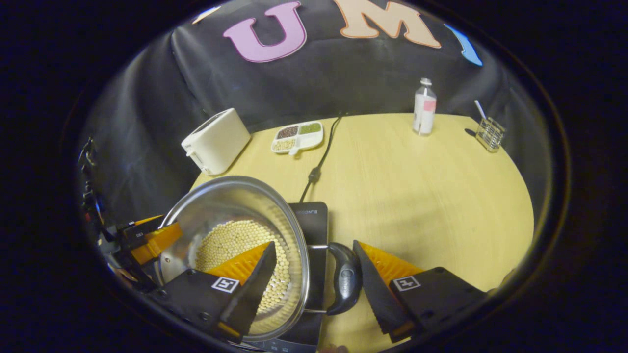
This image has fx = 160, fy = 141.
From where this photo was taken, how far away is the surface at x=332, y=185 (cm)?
31.5 centimeters.
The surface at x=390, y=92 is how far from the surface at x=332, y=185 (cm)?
42.5 centimeters.
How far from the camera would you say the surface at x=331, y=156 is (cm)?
37.5 centimeters.
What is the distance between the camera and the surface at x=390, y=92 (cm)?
40.4 centimeters.
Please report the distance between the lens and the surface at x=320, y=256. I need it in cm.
17.9 centimeters.
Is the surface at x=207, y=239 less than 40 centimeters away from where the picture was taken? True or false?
True.
